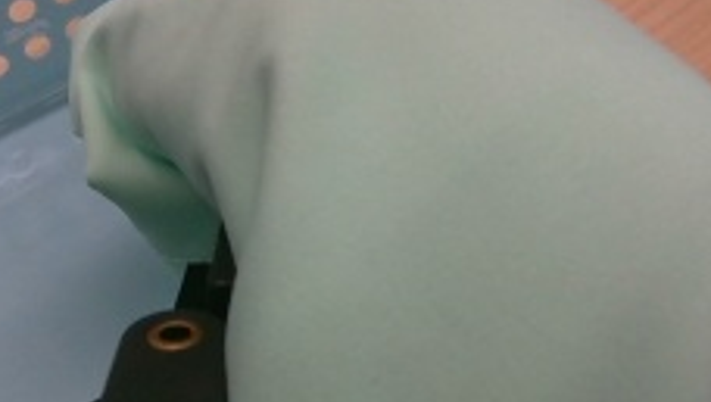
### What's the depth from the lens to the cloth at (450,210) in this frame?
0.067 m

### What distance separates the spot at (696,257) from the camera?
0.063 m

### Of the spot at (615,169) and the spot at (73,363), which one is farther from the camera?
The spot at (73,363)

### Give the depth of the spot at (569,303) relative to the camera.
0.064 m

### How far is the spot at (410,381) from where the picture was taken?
0.065 m

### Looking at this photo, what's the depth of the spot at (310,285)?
0.068 m

